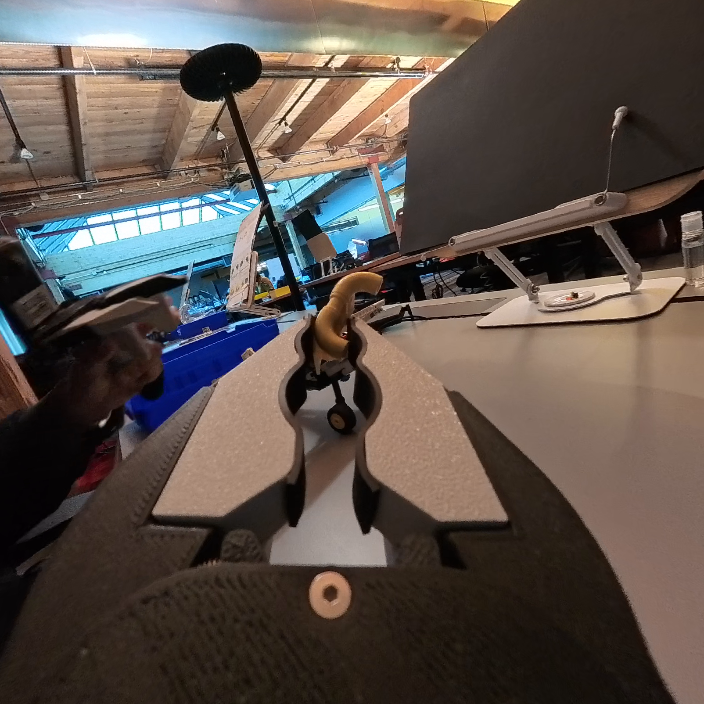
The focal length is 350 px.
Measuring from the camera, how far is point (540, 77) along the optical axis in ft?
1.458

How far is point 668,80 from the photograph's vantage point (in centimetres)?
34.4

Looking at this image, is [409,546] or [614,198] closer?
[409,546]

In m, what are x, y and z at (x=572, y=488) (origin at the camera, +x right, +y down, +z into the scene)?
(0.128, 0.080, 0.215)

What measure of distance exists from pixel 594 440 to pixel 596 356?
0.488 ft

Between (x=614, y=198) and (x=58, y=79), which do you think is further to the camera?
(x=58, y=79)

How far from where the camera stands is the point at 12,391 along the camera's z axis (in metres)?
1.499

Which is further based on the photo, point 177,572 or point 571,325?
point 571,325

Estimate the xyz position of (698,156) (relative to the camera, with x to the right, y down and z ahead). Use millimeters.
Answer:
(301, -171, 328)

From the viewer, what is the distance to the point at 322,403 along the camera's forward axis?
1.538 ft

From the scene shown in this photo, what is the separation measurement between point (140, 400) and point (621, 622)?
2.000ft

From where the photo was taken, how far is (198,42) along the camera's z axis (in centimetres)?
228.0

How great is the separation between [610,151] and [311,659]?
492mm

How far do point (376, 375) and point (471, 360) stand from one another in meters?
0.378

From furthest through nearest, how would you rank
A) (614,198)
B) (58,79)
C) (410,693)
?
(58,79), (614,198), (410,693)

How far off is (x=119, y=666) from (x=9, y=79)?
5151mm

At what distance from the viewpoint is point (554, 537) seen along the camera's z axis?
0.063 meters

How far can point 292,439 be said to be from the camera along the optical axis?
7.9 centimetres

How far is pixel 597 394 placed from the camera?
0.298 metres

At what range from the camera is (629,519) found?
186mm

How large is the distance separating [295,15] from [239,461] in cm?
361.4

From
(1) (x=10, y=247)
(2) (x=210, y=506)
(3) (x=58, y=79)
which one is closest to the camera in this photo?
(2) (x=210, y=506)

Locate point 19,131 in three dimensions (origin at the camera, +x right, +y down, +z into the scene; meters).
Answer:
(-3.808, -2.512, 3.808)
